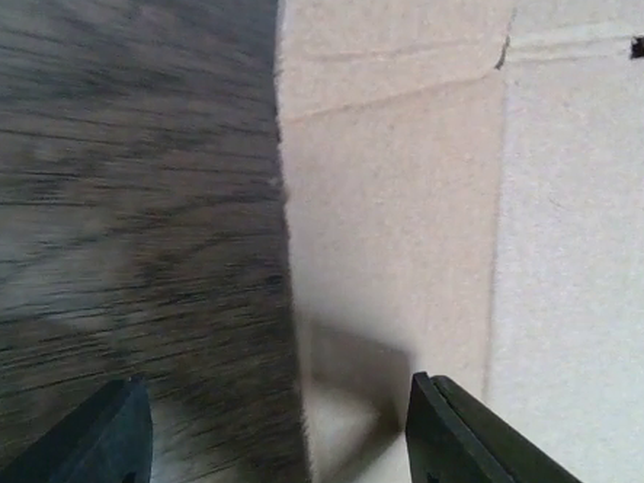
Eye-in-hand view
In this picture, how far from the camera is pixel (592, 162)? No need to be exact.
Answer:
15 centimeters
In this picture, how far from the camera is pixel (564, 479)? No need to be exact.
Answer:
6 centimeters
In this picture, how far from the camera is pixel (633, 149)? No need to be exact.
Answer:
15 centimeters
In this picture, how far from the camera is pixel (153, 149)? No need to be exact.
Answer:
11 centimeters
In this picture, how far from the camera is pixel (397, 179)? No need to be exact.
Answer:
13 centimeters
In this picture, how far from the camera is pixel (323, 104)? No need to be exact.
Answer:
12 centimeters
